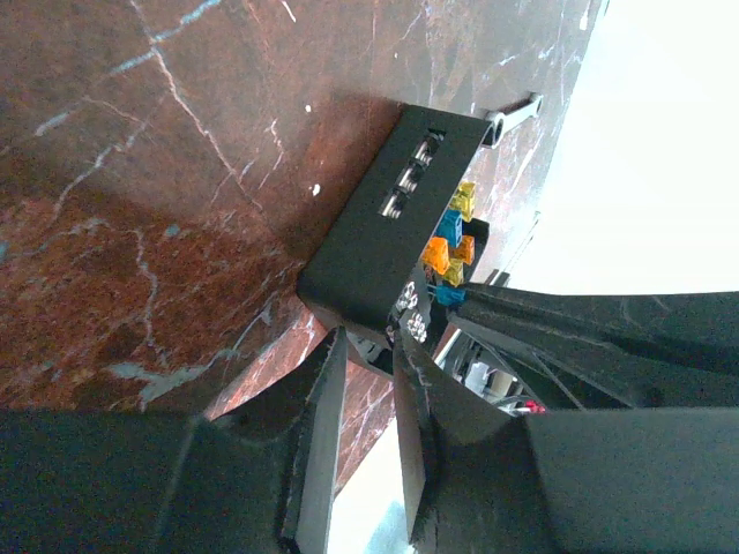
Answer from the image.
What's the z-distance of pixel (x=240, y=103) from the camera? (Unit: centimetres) 9.7cm
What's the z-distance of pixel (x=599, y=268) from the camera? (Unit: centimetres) 69.3cm
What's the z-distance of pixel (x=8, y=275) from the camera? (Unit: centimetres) 6.8cm
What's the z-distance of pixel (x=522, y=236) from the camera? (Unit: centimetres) 61.2cm
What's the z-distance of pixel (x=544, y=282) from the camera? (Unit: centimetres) 76.0cm
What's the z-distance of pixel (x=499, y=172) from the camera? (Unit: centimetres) 34.9cm
